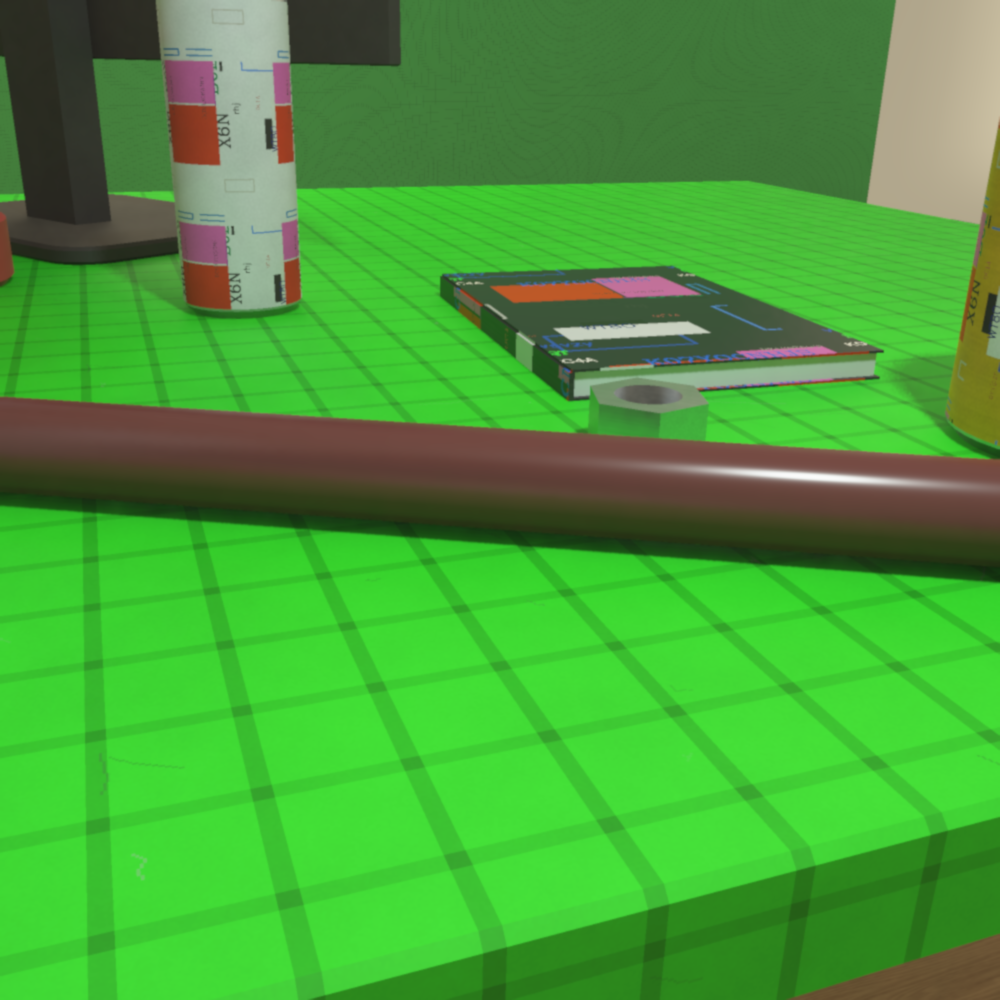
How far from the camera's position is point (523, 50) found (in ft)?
12.12

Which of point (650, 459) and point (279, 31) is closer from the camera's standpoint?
point (650, 459)

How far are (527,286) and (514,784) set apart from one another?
1.174 feet

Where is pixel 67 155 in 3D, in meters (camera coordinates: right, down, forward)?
(-0.260, -0.207, 0.644)

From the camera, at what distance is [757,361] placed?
386 mm

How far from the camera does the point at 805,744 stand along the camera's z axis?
183 millimetres

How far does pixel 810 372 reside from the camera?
0.39 metres

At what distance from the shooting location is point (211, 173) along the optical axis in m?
0.45

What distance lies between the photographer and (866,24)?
15.177 feet

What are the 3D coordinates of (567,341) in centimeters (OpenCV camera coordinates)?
(2.5, -5.9, 40.1)

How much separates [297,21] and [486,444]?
37.6 cm

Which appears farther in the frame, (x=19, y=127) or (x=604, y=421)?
(x=19, y=127)

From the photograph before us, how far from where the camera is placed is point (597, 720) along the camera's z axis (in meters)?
0.19

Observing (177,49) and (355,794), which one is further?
(177,49)

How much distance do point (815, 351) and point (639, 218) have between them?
0.45 metres

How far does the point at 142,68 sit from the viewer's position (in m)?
3.01

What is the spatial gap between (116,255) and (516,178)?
3.42 m
